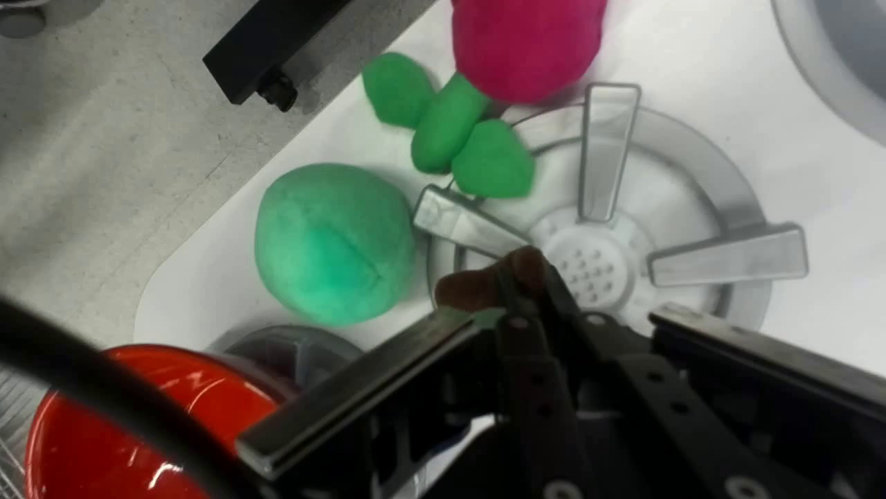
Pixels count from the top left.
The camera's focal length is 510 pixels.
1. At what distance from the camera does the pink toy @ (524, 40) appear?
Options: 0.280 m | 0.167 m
0.167 m
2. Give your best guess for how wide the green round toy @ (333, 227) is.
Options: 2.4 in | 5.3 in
2.4 in
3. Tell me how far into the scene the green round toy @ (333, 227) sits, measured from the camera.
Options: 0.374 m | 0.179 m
0.179 m
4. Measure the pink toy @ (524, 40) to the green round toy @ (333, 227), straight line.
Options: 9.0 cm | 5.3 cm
9.0 cm
